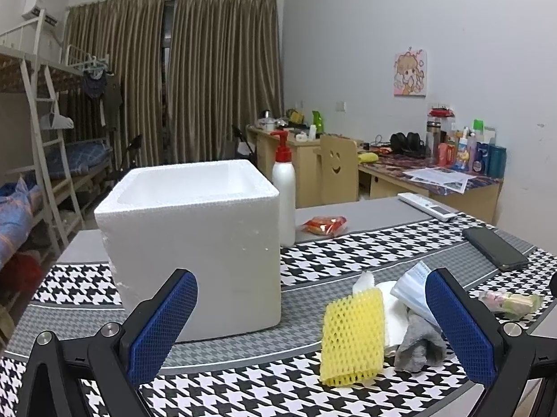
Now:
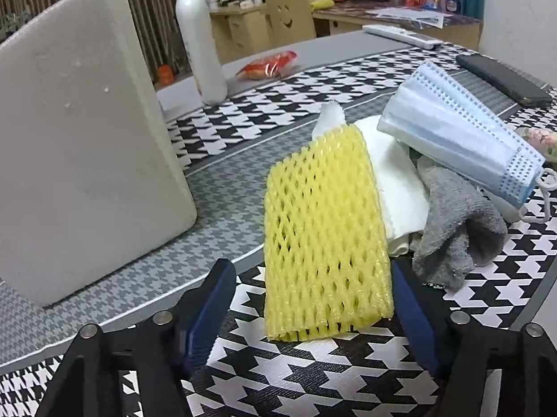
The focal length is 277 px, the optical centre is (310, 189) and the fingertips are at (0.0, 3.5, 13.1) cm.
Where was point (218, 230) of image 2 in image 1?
[293, 330]
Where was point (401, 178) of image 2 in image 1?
[399, 318]
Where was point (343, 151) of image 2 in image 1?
[370, 302]
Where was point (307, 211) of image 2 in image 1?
[348, 328]
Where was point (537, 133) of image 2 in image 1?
[493, 294]
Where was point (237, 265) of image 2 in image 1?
[303, 349]
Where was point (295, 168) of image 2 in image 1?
[343, 306]
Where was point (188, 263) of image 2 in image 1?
[273, 344]
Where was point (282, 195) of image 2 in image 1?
[336, 319]
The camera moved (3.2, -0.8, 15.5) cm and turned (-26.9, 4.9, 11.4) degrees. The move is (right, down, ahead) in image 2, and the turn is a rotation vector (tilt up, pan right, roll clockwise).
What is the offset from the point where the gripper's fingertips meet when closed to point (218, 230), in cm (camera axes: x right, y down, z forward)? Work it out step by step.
In image 1: (293, 330)
Lens distortion: too large to triangulate
Depth ≈ 17.6 cm
Right of the camera ≈ -6.1 cm
Down from the camera ≈ 2.7 cm
From the fingertips = (right, down, depth) − fingertips = (-6.1, 2.7, 17.6) − (0.0, 3.5, 13.1) = (-6.1, -0.8, 4.5) cm
Would closing now pinch that exact spot? no
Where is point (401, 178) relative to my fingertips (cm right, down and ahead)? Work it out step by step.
In image 1: (399, 318)
Lens distortion: too large to triangulate
Depth ≈ 15.6 cm
Right of the camera ≈ 5.4 cm
Down from the camera ≈ -0.7 cm
From the fingertips = (right, down, depth) − fingertips = (5.4, -0.7, 15.6) − (0.0, 3.5, 13.1) = (5.4, -4.2, 2.5) cm
Would closing now pinch that exact spot? no
